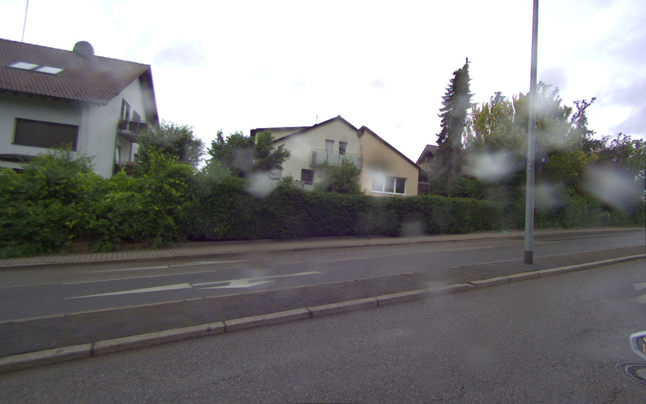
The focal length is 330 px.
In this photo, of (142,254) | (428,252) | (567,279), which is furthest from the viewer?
(428,252)

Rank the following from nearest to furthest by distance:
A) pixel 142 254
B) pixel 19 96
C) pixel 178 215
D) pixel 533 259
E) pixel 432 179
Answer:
pixel 533 259 < pixel 142 254 < pixel 178 215 < pixel 19 96 < pixel 432 179

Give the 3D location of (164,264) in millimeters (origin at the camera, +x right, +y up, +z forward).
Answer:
(-6102, -2165, 12548)

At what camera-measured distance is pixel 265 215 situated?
575 inches

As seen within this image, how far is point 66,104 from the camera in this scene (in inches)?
716

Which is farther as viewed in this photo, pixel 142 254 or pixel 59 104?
pixel 59 104

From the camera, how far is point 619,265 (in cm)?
901

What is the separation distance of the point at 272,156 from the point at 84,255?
15145 mm

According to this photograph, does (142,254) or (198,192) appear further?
(198,192)

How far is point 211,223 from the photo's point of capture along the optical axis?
13334mm

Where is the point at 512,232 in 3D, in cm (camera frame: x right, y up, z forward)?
(1210, -176, 2147)

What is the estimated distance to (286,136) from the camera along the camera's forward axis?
28779 mm

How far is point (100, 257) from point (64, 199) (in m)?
3.33

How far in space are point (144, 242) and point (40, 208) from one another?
319 cm

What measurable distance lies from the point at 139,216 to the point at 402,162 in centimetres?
2261

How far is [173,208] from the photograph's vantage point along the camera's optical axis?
12.5m

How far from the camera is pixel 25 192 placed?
11.0 metres

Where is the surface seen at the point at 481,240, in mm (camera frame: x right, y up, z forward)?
(7625, -1704, 16222)

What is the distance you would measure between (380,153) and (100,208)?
22089 mm

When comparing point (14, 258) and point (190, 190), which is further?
point (190, 190)

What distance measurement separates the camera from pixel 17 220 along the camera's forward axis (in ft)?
33.8

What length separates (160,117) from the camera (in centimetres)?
1587

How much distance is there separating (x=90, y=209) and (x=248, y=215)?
5546mm
